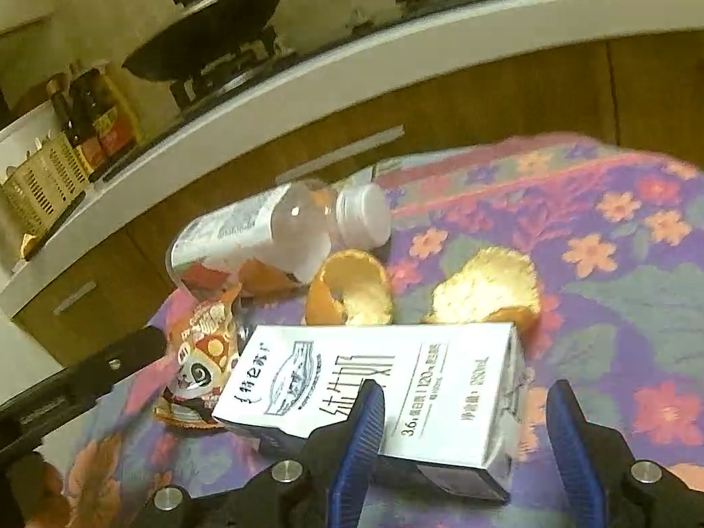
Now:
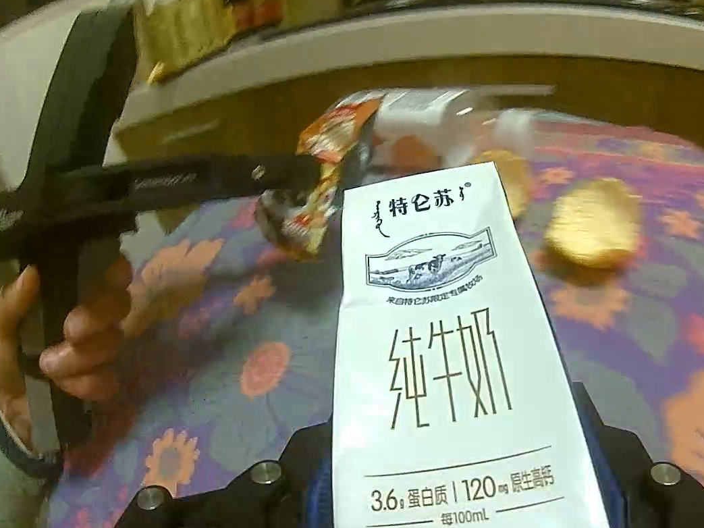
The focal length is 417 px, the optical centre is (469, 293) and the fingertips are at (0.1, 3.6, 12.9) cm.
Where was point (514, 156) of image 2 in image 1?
[362, 252]
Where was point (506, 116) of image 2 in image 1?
[344, 198]
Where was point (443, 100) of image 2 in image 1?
[269, 207]
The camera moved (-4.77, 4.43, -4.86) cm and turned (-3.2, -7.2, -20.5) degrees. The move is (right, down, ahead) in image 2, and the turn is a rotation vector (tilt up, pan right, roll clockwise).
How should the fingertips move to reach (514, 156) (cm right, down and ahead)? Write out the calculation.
Same point in image 1: (362, 252)
Lens distortion: small
Corrected for the turn = (362, 252) rotated by (3.2, 7.2, 20.5) degrees = (439, 205)
Parallax in x = 439 − 514 = -75 px
Pixels from centre = 439 − 469 = -30 px
Depth = (focal length × move right − pixels from centre × move ahead) ÷ parallax = (417 × (-4.77) − (-30) × (-4.86)) ÷ (-75) = (-1989.09 − 145.8) ÷ (-75) = -2134.89 ÷ (-75) = 28.5 cm
Right of the camera ≈ 3.2 cm
Down from the camera ≈ -9.8 cm
Offset = (right, down, depth) − fingertips = (3.2, -9.8, 28.5) − (0.1, 3.6, 12.9) = (3.1, -13.4, 15.6) cm
Between the fingers? no
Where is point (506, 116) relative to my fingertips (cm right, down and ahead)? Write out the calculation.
Same point in image 1: (344, 198)
Lens distortion: too large to triangulate
Depth ≈ 28.8 cm
Right of the camera ≈ 2.8 cm
Down from the camera ≈ -13.1 cm
Offset = (right, down, depth) − fingertips = (2.8, -13.1, 28.8) − (0.1, 3.6, 12.9) = (2.7, -16.7, 15.9) cm
Between the fingers? no
